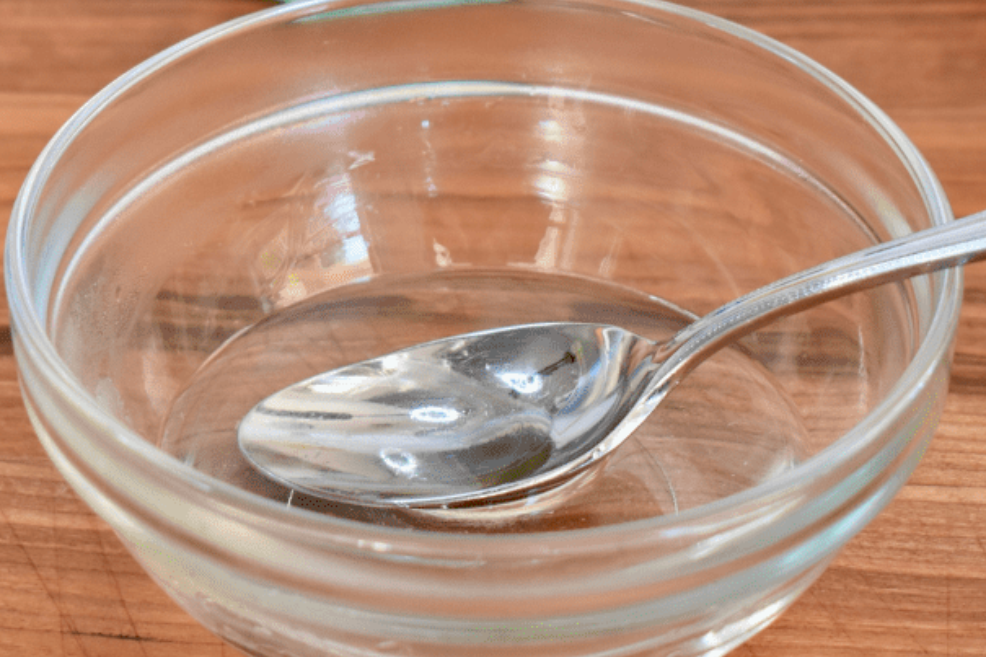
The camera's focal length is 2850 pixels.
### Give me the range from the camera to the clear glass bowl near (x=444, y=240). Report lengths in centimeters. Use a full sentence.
The clear glass bowl near (x=444, y=240) appears at a camera distance of 43.9cm.

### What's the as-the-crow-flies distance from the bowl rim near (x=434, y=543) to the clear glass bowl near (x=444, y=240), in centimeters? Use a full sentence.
The estimated distance from the clear glass bowl near (x=444, y=240) to the bowl rim near (x=434, y=543) is 12.1cm.

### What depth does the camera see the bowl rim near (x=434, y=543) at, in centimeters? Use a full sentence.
Judging by eye, the bowl rim near (x=434, y=543) is 32.4cm from the camera.

